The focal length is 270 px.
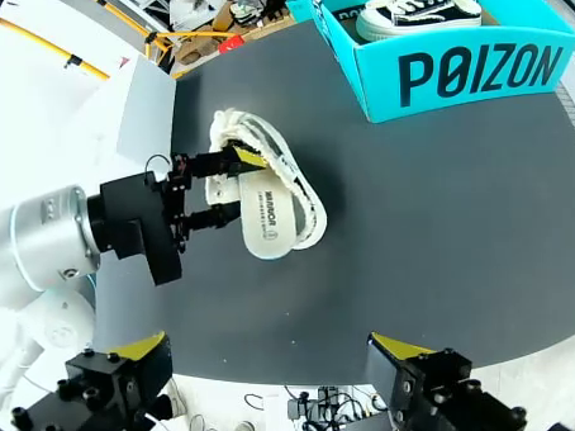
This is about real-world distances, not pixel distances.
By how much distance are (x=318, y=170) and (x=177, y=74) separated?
206.8cm

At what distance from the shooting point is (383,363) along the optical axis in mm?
87

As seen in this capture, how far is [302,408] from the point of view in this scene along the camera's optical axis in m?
0.84

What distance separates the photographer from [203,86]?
1.751ft

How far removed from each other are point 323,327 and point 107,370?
1.016 ft

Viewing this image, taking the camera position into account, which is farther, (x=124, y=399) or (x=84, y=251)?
(x=84, y=251)

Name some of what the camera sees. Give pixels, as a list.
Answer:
- shoebox (473, 70)

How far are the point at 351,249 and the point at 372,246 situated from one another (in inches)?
1.13

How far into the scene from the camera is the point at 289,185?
0.31 meters

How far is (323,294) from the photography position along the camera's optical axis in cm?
34.1

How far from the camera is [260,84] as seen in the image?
0.47 metres

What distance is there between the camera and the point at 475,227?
11.22 inches

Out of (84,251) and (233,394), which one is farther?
(233,394)

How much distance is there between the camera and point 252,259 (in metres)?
0.39

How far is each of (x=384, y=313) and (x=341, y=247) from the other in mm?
104

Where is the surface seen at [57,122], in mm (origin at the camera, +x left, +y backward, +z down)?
(1486, -1195, -684)

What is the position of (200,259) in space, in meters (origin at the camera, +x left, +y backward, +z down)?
(0.145, -0.426, 0.071)

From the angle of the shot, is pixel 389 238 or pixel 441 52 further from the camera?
pixel 389 238
